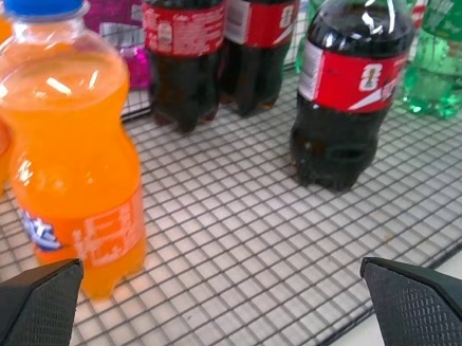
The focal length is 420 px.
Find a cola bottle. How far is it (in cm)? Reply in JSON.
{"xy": [183, 5], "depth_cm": 28.5}
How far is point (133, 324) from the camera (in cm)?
22.8
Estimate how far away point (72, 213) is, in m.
0.19
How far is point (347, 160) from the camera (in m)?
0.28
